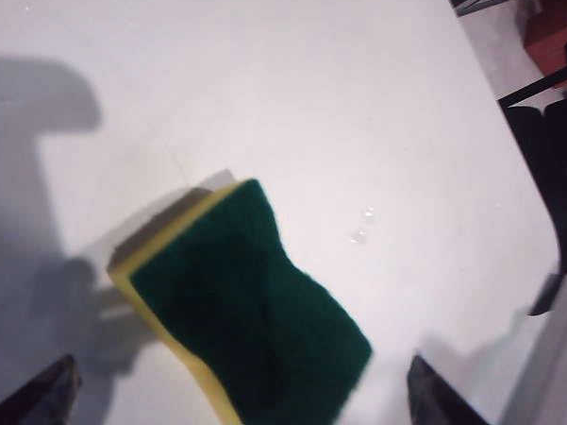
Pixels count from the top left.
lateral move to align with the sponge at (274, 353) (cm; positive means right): 0.5
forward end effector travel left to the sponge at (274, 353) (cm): 5.7
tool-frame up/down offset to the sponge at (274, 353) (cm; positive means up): -6.0
